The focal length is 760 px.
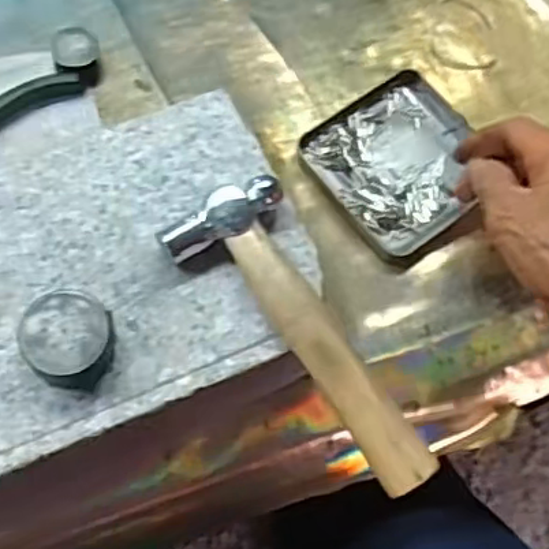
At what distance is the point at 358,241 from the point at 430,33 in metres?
0.17

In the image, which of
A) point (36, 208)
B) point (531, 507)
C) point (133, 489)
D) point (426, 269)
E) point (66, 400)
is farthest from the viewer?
point (531, 507)

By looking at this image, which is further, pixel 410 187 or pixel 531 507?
pixel 531 507

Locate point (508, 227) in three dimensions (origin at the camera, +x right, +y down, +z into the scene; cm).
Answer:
(11.2, -2.3, 37.4)

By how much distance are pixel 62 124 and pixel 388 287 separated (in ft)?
0.72

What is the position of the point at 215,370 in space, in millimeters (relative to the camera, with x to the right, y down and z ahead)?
(-26, 42, 334)

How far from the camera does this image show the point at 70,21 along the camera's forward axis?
49.3cm

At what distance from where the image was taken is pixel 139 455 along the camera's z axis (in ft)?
1.27

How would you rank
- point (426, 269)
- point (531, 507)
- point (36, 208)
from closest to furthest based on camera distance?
point (36, 208), point (426, 269), point (531, 507)

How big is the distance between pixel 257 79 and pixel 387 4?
0.11 meters

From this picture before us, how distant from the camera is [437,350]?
42.9 cm

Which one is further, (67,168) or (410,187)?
(410,187)

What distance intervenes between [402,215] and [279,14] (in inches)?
6.53

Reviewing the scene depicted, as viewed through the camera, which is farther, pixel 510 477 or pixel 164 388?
pixel 510 477

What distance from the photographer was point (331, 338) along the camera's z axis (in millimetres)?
326

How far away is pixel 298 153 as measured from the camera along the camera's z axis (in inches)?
18.12

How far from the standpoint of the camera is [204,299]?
1.132 feet

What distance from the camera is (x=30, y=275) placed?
0.34 m

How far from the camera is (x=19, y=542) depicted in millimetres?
382

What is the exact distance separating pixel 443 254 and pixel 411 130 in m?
0.09

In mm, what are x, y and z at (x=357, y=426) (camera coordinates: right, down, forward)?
(34, 62, 317)

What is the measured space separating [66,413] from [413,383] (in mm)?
193

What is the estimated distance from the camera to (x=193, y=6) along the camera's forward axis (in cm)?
50.6
